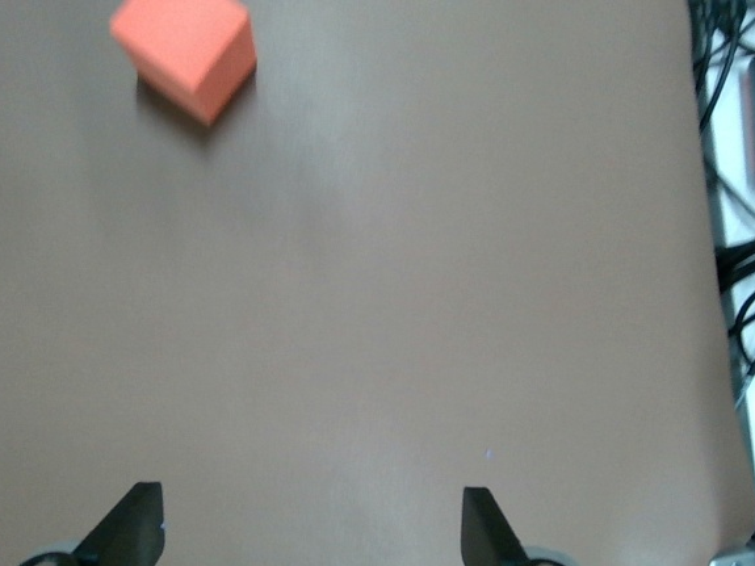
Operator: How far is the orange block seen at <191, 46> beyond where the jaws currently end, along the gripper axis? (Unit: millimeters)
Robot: Something like 164 millimeters.
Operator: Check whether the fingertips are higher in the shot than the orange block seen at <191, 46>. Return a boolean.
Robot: False.
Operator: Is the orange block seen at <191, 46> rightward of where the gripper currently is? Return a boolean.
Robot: false
